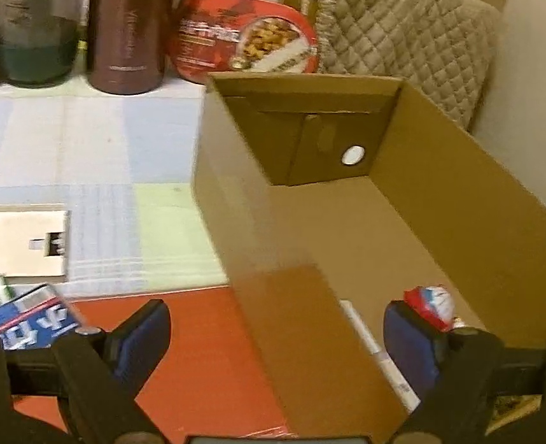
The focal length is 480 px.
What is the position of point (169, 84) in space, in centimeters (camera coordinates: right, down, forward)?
(-14.0, -18.4, 61.4)

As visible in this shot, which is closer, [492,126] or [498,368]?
[498,368]

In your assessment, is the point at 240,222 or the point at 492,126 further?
the point at 492,126

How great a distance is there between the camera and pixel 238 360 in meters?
0.335

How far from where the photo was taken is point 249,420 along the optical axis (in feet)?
0.990

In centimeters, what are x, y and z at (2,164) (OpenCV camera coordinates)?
(-27.5, -5.5, 42.8)

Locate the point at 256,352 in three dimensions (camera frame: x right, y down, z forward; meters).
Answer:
(-0.012, 0.096, 0.344)

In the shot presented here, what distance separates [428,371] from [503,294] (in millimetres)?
313

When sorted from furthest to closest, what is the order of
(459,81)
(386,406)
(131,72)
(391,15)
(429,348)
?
1. (459,81)
2. (391,15)
3. (131,72)
4. (386,406)
5. (429,348)

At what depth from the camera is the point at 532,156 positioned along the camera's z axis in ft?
2.790

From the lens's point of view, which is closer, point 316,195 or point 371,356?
point 371,356

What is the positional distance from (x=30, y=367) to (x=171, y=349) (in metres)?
0.250

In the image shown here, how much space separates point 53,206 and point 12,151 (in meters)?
0.102

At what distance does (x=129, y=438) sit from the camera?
6.4 centimetres

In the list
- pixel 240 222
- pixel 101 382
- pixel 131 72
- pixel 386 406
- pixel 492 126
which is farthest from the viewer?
pixel 492 126

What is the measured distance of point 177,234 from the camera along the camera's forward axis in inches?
16.37

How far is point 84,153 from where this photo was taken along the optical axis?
468 mm

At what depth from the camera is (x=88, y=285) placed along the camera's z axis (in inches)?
13.87

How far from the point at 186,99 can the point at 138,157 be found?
0.479ft

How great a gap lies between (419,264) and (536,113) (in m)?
0.589

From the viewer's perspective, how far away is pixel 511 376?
0.287 ft

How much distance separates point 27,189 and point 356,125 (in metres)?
0.333

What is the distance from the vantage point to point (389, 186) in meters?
0.509
